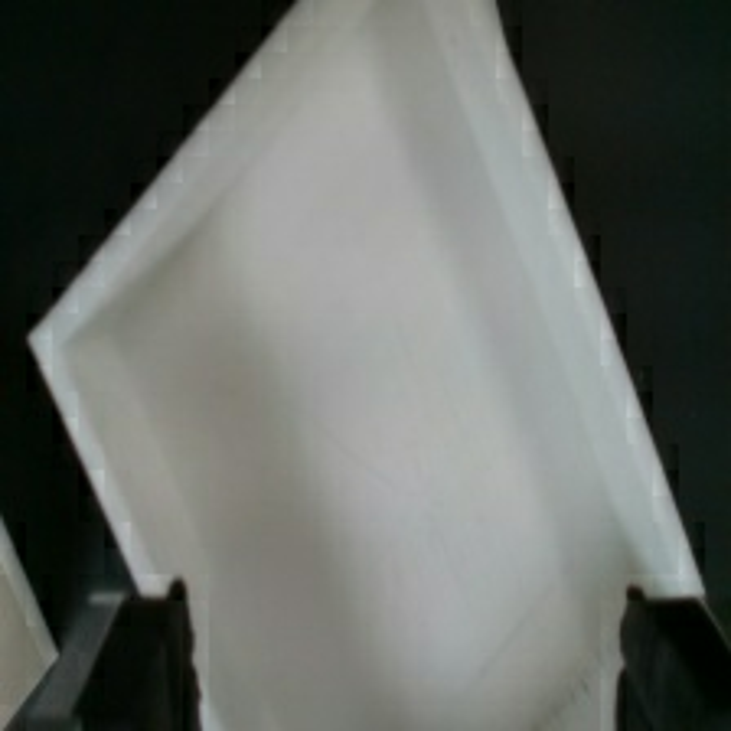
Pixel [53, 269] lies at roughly 22 cm from the camera.
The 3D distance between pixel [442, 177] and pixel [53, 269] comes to 16 cm.
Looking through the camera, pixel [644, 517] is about 23 cm away.
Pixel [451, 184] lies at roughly 21 cm from the camera.
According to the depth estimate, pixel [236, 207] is 21 cm from the camera.
